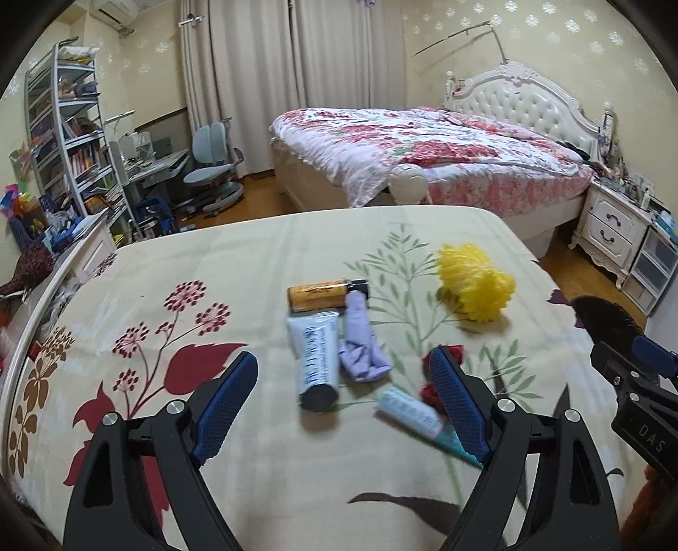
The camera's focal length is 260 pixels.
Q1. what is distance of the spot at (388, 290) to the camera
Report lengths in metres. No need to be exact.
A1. 0.25

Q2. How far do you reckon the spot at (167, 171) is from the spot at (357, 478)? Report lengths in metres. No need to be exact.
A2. 2.15

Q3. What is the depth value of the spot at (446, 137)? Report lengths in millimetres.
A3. 852

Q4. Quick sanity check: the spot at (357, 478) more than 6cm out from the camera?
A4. Yes.

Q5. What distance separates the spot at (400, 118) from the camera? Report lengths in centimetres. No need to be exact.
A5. 177

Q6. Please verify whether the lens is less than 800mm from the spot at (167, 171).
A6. No.

